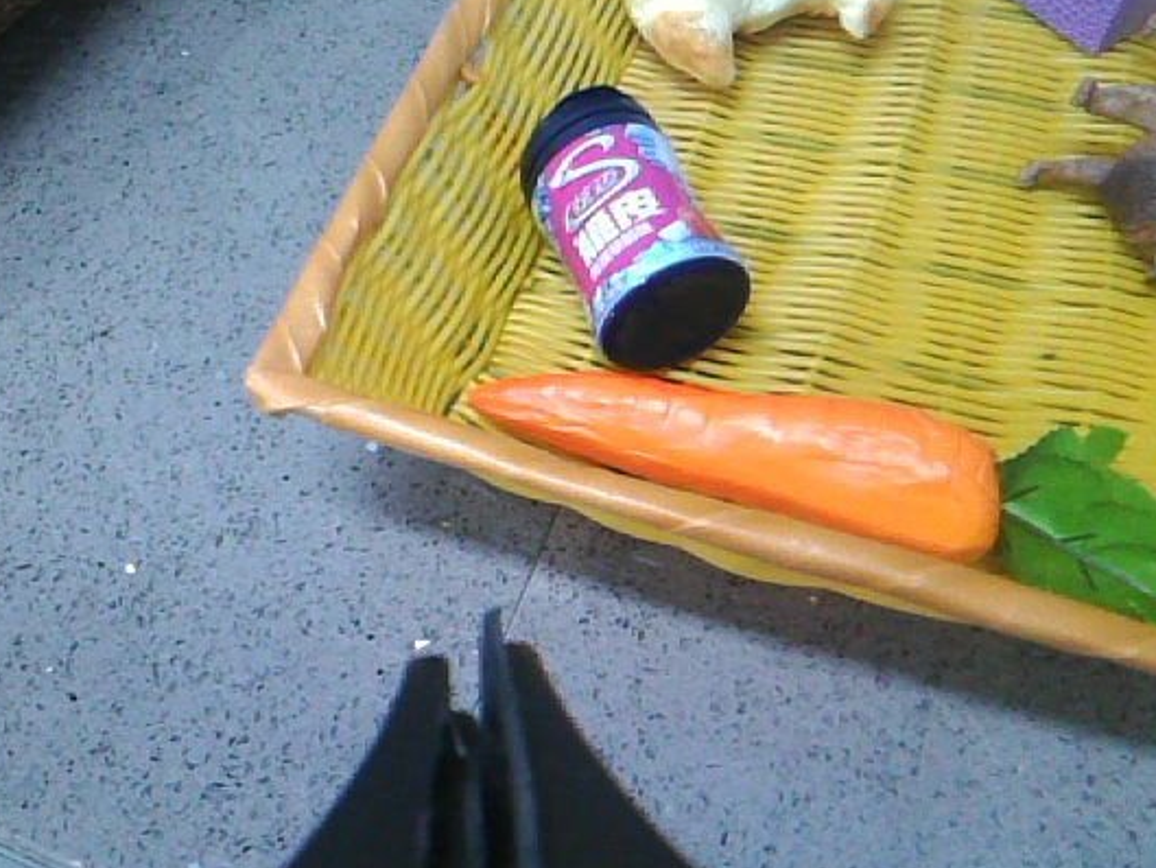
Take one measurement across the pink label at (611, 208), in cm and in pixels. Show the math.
Physical size ≈ 4.1 cm
Edges: (556, 240), (678, 172)
Size in pixels = sqrt((678 - 556)^2 + (240 - 172)^2) = 140 px
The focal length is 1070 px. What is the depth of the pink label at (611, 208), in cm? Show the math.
Distance from the camera = focal length * physical size / size in pixels = 1070 * 4.1 / 140 = 31.3 cm
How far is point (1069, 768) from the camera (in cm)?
27.4
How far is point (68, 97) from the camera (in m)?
0.43
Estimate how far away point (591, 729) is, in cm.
28.3
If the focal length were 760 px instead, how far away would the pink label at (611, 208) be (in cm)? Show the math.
Distance from the camera = focal length * physical size / size in pixels = 760 * 4.1 / 140 = 22.3 cm
